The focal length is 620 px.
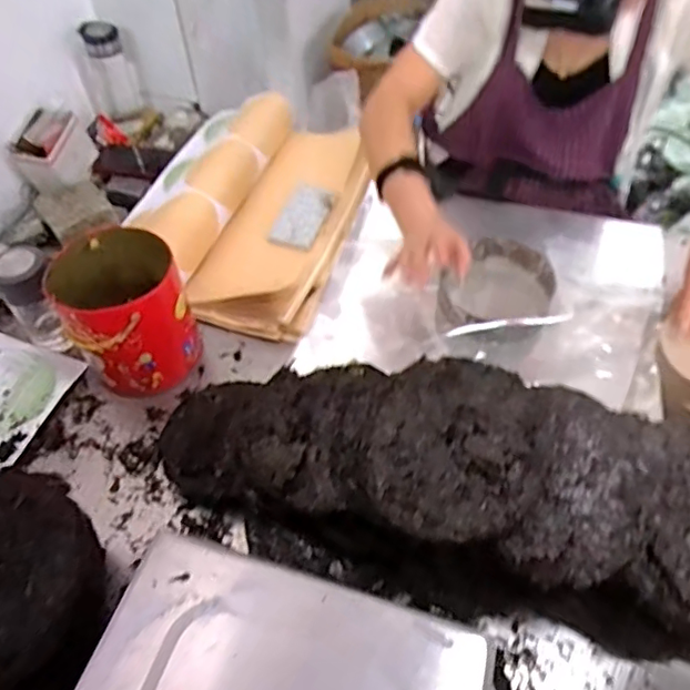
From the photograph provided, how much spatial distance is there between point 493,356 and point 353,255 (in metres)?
0.28

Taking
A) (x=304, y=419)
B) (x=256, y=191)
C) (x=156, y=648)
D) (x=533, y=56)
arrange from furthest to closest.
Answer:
(x=256, y=191)
(x=533, y=56)
(x=304, y=419)
(x=156, y=648)

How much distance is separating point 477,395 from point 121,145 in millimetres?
852

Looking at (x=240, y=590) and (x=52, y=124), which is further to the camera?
(x=52, y=124)

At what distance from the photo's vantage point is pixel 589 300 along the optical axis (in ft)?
3.29

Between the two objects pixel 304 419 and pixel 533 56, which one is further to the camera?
pixel 533 56

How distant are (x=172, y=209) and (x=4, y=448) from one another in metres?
0.42

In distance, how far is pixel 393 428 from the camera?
65.8cm

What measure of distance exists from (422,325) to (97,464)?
555mm

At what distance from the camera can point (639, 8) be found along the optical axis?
33.05 inches

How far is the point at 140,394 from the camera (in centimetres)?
87.6

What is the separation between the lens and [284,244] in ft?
3.36

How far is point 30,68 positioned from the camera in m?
1.11

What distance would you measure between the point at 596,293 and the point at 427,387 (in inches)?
19.32

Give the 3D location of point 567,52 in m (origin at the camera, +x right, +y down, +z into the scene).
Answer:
(0.323, -0.424, 0.895)

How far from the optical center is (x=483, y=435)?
63.5 centimetres

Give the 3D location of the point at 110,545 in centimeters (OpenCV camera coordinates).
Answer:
(-29.2, 24.9, 76.7)

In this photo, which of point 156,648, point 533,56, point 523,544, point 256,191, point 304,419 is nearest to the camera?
point 156,648

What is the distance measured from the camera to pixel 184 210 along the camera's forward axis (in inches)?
38.02

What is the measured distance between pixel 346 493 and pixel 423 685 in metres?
0.22

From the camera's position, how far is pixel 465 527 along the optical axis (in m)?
0.58

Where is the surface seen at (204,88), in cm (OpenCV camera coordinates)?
(-26.6, -48.7, 117.1)
